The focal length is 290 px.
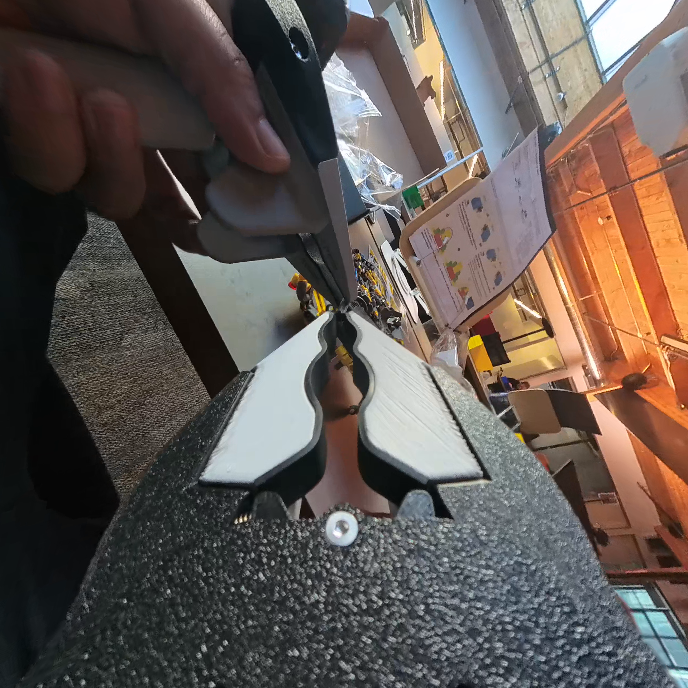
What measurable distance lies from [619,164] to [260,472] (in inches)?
252.41

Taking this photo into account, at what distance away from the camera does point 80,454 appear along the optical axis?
0.28 m

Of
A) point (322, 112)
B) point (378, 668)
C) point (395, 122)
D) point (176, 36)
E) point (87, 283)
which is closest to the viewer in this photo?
point (378, 668)

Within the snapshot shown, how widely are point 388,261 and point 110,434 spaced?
79.1cm

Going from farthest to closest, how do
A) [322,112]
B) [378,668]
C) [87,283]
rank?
[87,283] → [322,112] → [378,668]

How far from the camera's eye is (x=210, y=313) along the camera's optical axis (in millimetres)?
172

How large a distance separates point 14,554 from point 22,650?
40 millimetres

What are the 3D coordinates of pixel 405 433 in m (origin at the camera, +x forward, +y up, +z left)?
(0.074, -0.023, -0.016)

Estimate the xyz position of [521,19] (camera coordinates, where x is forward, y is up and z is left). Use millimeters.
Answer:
(4895, 5509, -3005)

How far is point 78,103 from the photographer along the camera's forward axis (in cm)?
9.1

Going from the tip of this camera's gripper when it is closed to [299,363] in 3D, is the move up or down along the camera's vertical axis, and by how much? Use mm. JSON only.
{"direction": "down", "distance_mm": 21}

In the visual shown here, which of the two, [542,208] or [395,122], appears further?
[542,208]

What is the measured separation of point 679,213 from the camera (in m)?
3.32

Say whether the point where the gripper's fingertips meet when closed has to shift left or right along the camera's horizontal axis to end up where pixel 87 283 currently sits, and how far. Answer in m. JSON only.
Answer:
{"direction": "left", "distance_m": 0.666}

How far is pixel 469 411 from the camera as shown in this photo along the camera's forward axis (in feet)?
0.27

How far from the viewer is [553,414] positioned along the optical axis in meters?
1.86

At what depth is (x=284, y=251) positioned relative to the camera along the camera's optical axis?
15.4 cm

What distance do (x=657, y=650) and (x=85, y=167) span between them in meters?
7.74

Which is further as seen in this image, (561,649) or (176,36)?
(176,36)

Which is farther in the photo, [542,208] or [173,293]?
[542,208]

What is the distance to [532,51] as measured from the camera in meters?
4.97

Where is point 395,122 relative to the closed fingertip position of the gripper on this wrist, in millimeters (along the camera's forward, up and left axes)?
(512, 497, -118)

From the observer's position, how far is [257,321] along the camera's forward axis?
0.21 meters

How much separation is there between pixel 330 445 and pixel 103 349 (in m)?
0.78

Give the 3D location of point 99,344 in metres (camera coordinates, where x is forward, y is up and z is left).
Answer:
(0.724, 0.000, 0.614)

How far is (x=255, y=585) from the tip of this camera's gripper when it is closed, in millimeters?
120

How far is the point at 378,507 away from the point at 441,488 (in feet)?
0.77
